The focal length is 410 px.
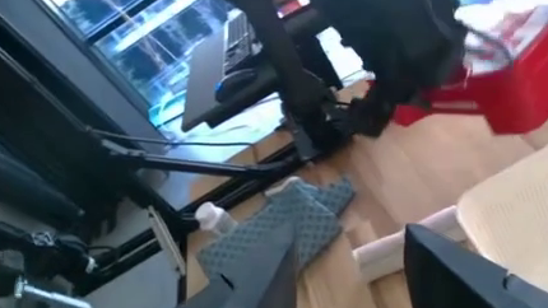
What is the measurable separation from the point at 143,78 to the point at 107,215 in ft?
4.172

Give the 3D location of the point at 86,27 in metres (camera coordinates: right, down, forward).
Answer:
(-1.517, -1.030, 3.549)

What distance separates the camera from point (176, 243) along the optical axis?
2.883ft

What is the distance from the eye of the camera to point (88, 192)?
308.1 cm

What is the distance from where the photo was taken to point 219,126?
1.199 meters

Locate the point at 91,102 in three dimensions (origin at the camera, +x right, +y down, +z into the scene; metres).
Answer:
(-1.202, -0.340, 2.877)

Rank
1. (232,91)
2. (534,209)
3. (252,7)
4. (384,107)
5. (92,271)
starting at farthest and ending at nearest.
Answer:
1. (232,91)
2. (92,271)
3. (252,7)
4. (384,107)
5. (534,209)

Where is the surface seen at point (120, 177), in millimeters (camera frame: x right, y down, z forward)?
(-285, 45, 804)

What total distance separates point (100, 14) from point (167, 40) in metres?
0.541

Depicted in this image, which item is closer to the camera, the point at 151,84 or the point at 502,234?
the point at 502,234

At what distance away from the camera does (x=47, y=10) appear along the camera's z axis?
312.1 centimetres

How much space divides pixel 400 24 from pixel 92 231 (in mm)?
3353

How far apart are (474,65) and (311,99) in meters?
0.408

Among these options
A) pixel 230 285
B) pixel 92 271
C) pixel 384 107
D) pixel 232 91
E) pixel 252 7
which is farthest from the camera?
pixel 232 91

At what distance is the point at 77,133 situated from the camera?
74.2cm

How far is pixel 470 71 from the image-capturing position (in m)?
0.370

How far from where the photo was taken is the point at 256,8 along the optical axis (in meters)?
0.594

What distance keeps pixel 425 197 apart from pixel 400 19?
378 millimetres

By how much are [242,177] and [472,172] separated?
0.441 meters

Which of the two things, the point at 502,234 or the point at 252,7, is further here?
the point at 252,7

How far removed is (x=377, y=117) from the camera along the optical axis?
1.374ft

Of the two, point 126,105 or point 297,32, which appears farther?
point 126,105

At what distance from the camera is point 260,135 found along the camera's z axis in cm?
103.8
